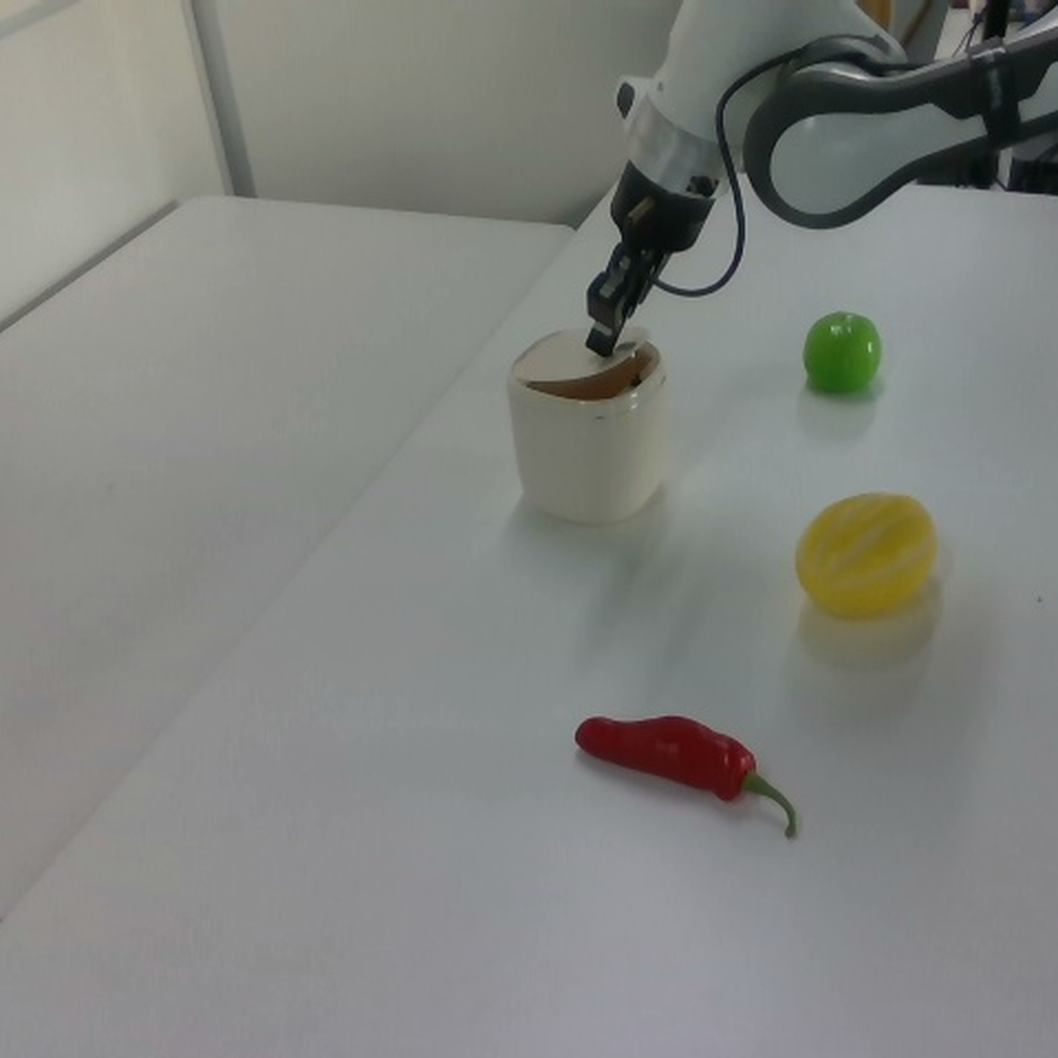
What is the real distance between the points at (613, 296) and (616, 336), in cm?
8.8
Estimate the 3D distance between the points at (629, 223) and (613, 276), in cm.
4.3
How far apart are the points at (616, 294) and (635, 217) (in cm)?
6.1
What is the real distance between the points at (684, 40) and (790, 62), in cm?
7.5
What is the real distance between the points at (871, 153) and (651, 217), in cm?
21.1
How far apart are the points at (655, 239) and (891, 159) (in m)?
0.224
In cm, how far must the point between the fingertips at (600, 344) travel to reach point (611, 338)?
2.1
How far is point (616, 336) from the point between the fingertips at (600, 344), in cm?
2.4
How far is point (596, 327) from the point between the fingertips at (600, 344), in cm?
2.9
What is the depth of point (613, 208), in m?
1.048
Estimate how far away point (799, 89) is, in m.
0.861
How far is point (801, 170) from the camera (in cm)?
86.6
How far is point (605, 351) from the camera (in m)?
1.145
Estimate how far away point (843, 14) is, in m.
0.914
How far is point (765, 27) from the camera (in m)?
0.908
